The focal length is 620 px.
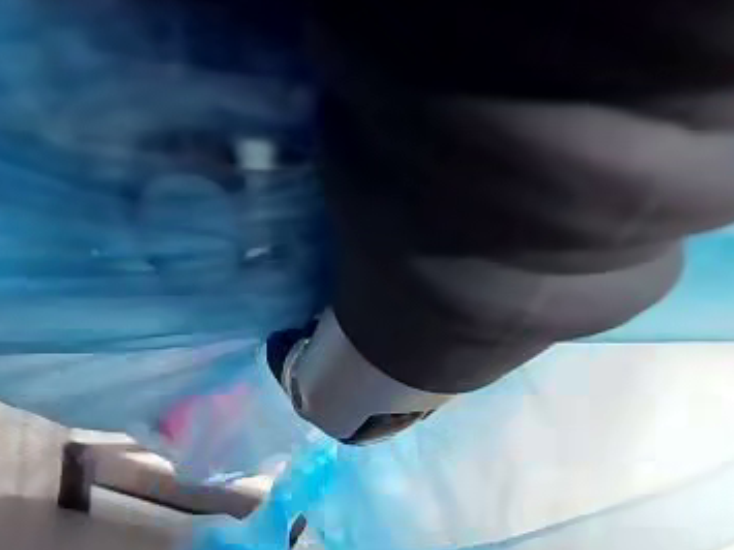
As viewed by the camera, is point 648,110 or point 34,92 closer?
point 648,110

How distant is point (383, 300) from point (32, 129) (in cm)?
6.7

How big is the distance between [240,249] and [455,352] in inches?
1.83

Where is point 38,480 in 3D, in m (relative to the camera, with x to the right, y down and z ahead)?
(-0.315, 0.197, 0.575)

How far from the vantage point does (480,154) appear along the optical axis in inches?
2.75

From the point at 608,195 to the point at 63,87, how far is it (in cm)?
8.2

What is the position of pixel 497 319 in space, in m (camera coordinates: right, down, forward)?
(0.019, 0.007, 0.093)

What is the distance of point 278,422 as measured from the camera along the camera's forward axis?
0.552 feet

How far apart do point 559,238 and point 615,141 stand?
0.014 metres

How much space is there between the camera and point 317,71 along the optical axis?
0.255ft

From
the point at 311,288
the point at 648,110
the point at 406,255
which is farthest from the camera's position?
the point at 311,288

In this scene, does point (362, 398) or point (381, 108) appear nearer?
point (381, 108)

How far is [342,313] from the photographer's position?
0.363 ft

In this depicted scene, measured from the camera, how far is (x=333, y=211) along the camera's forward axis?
0.095m

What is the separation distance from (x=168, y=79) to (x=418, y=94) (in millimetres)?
43

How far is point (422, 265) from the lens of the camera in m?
0.087

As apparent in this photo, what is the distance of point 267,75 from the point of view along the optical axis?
0.297 feet

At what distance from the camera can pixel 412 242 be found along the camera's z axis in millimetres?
85

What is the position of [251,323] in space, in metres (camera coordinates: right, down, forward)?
(-0.025, 0.011, 0.134)

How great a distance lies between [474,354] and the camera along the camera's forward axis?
0.345 ft

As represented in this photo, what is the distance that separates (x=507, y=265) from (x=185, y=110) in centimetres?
5.6

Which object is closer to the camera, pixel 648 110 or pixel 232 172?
pixel 648 110

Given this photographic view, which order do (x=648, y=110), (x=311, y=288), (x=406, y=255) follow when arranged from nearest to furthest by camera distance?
(x=648, y=110), (x=406, y=255), (x=311, y=288)
